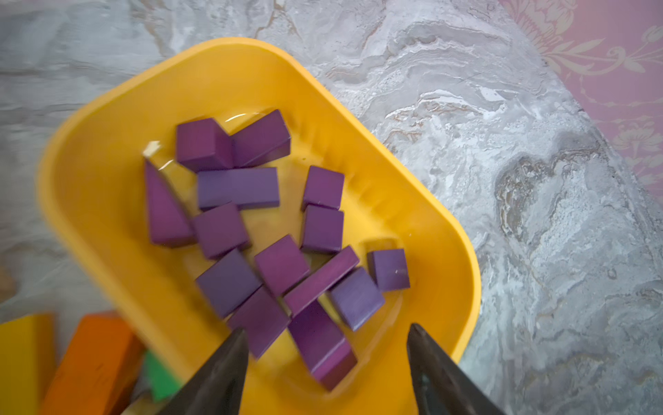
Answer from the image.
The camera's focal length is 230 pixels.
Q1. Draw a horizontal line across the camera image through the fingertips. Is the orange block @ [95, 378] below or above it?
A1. below

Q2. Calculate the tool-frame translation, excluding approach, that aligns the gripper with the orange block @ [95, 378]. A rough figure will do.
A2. 0.13 m left, then 0.05 m down

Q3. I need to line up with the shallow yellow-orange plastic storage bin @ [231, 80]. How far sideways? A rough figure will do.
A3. 0.08 m left

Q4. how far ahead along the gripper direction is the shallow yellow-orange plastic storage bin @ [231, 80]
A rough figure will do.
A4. 0.14 m

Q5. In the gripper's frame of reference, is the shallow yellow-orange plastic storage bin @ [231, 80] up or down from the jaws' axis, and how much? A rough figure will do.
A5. 0.09 m up

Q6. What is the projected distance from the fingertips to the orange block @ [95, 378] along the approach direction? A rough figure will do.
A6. 0.01 m

